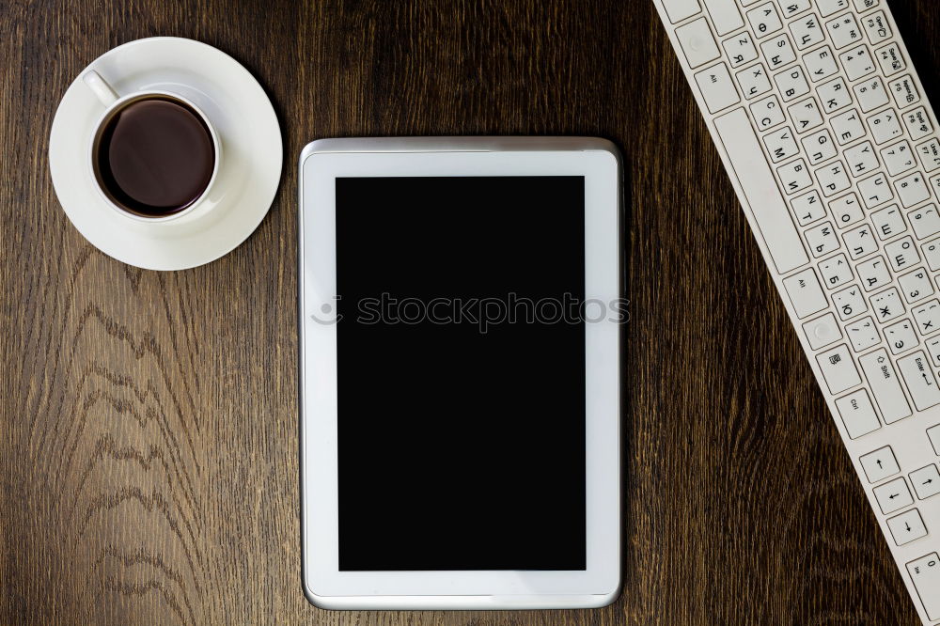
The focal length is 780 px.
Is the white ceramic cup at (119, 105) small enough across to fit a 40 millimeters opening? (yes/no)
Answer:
no
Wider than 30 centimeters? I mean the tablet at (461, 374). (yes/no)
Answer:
no
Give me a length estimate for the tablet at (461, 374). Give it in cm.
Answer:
around 25.3 centimeters
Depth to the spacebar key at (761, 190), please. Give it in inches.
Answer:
around 16.8 inches
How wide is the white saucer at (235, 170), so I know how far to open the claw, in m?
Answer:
around 0.126 meters
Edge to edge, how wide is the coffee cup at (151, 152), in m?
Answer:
around 0.067 meters
